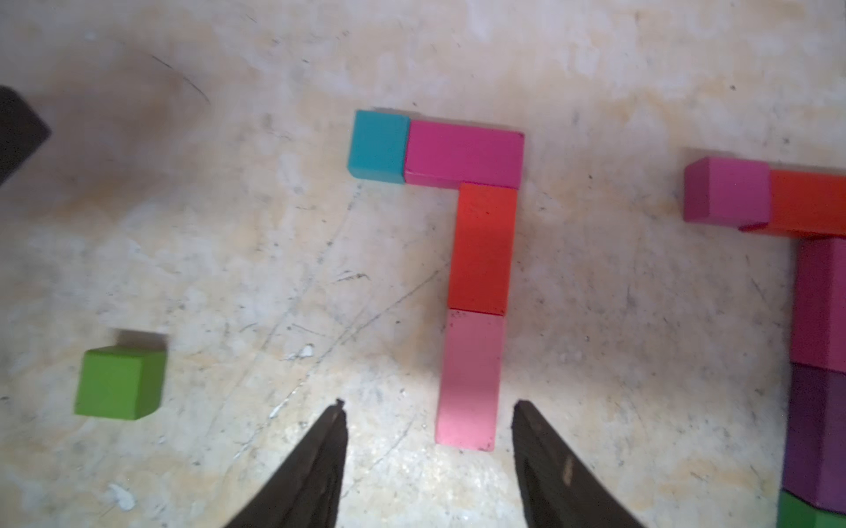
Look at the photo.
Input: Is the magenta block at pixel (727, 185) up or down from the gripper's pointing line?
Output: In the tool frame, the vertical direction toward the magenta block at pixel (727, 185) is up.
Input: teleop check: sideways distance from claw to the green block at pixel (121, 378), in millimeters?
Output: The off-center distance of the green block at pixel (121, 378) from the gripper centerline is 151mm left.
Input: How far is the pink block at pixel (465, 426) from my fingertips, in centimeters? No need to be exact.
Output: Right now, the pink block at pixel (465, 426) is 6cm from the gripper tips.
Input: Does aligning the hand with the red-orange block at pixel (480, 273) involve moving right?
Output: Yes.
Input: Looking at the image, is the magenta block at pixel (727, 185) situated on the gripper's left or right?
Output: The magenta block at pixel (727, 185) lies to the gripper's right.
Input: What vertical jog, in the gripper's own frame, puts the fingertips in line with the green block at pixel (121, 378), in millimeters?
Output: In the end effector's frame, the vertical correction needed to align with the green block at pixel (121, 378) is 26mm down.
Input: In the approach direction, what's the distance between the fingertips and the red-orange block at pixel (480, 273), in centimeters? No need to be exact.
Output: The approach-axis offset between the TCP and the red-orange block at pixel (480, 273) is 7cm.
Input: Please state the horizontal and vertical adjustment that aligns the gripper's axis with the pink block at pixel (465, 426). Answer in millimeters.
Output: The alignment correction needed for the pink block at pixel (465, 426) in the tool frame is 19mm right and 42mm down.
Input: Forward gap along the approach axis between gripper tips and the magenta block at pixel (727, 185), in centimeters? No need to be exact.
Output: Only counting the approach direction, the magenta block at pixel (727, 185) is forward of the fingertip plane by 9cm.
